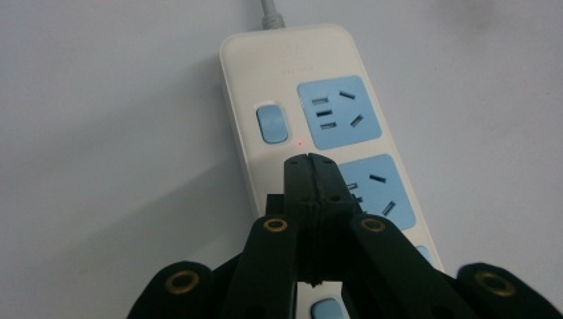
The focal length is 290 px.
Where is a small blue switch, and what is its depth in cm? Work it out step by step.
Location: (268, 113)
Opposite edges: (261, 127), (284, 121)
Span in the image = √((284 − 261)² + (127 − 121)²) = 24 px
True span ≈ 1.1 cm
Depth = focal length × true span / span in the image = 290 × 1.1 / 24 = 13.3 cm
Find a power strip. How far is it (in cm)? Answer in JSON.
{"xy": [306, 109], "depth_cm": 13.2}
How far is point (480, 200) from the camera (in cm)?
16.8
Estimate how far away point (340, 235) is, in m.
0.08
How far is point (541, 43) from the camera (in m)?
0.21
